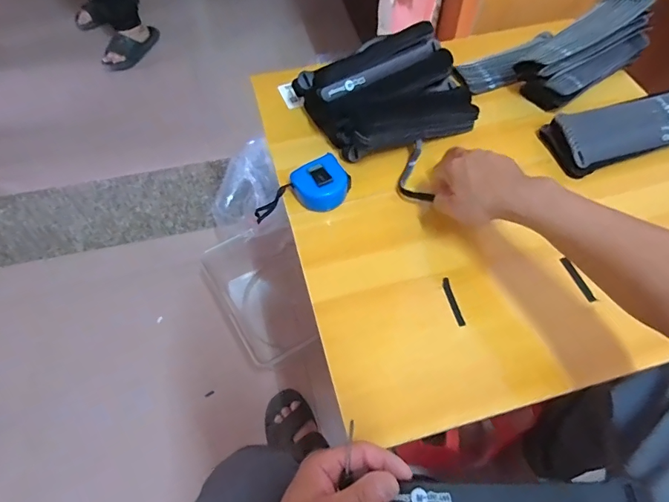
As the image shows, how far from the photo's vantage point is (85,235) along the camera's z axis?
3.779 feet

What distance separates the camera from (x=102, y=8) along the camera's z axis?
1459 millimetres

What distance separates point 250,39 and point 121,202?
0.865 metres

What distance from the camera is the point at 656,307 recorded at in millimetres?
333

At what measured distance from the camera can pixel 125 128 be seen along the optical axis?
56.51 inches

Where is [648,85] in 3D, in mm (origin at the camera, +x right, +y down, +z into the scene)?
(912, -481, 1245)

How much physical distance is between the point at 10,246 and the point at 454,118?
115.6cm

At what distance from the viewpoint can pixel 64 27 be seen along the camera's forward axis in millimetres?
1534

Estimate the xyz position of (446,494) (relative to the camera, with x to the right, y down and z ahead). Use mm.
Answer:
(88, 192, 339)

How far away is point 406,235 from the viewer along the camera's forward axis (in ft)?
1.782

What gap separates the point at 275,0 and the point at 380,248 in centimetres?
158.5

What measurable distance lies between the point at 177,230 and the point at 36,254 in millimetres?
362

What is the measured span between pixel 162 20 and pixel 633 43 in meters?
1.513

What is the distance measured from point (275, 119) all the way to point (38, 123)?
1105 mm

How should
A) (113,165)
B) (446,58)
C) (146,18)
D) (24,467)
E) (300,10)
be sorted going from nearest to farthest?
(446,58)
(24,467)
(113,165)
(146,18)
(300,10)

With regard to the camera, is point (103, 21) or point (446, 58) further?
point (103, 21)

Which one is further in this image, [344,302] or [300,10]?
[300,10]

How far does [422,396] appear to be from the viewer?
0.482 m

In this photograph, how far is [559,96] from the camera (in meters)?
0.629

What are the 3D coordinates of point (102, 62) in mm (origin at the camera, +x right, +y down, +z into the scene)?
(-798, -646, 1476)

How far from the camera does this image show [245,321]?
99.4 cm

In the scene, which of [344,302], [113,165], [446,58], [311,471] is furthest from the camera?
[113,165]

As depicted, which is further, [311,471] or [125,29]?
[125,29]
